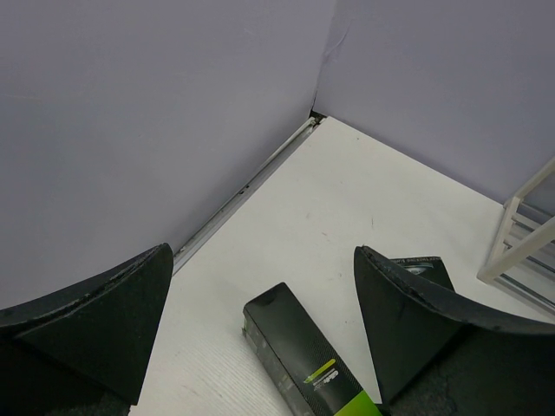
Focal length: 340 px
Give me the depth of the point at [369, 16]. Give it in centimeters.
54.0 centimeters
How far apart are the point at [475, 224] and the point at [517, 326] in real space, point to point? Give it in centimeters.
59.6 centimeters
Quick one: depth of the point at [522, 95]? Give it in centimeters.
49.0 centimeters
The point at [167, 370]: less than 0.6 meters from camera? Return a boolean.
True
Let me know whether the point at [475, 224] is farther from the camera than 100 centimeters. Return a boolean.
False
